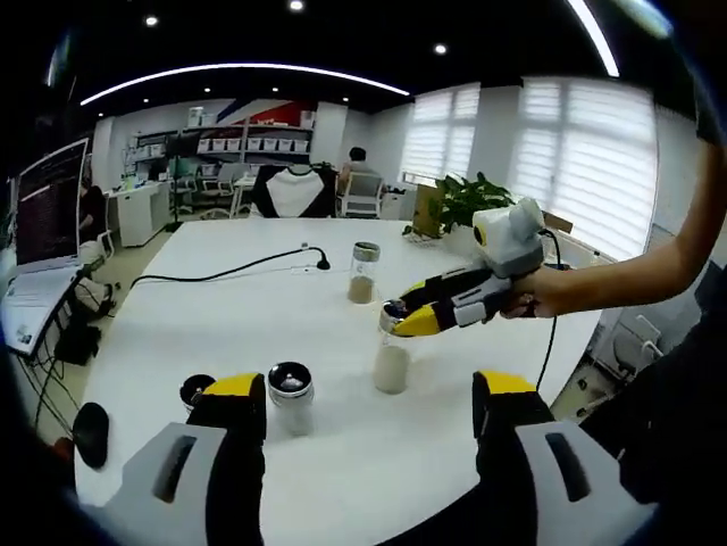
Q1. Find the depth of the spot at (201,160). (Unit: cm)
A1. Somewhere near 356 cm.

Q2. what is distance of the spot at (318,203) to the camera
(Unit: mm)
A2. It's about 1206 mm away.

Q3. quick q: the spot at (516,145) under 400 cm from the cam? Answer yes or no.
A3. Yes

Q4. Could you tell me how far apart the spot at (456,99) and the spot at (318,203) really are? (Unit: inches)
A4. That's roughly 121 in.

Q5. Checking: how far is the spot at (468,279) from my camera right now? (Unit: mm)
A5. 280 mm, roughly.

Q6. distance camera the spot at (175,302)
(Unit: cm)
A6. Approximately 37 cm.

